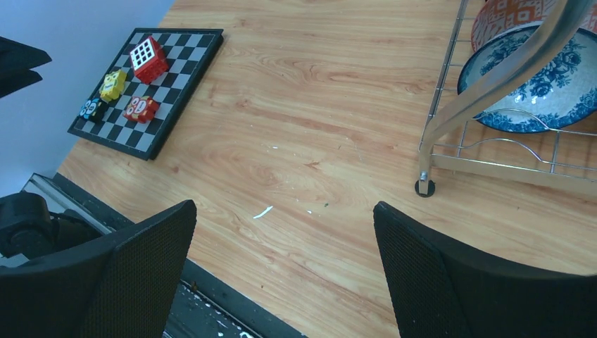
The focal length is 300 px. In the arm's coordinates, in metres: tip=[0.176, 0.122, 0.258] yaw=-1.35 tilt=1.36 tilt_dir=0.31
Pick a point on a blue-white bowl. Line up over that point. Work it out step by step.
Blue-white bowl: pixel (554, 98)
Spot straight below the gripper: (367, 274)
Gap right in the image ≈ 0.216 m
Gap up in the image ≈ 0.155 m
Image right, in the arm's axes = (cos(yaw), sin(yaw)) = (cos(-1.35), sin(-1.35)) = (0.219, -0.976)
Image up, in the arm's axes = (-sin(yaw), cos(yaw)) = (0.976, 0.219)
Move = gap right × image right + gap up × image up = 0.216 × (0.219, -0.976) + 0.155 × (0.976, 0.219) = (0.199, -0.177) m
Target = tip + move = (0.176, 0.122) + (0.199, -0.177) = (0.375, -0.055) m
Length of the move = √(0.199² + (-0.177)²) = 0.266 m
Lined up before moving (within 0.02 m)? 0.266 ≥ 0.02, so no
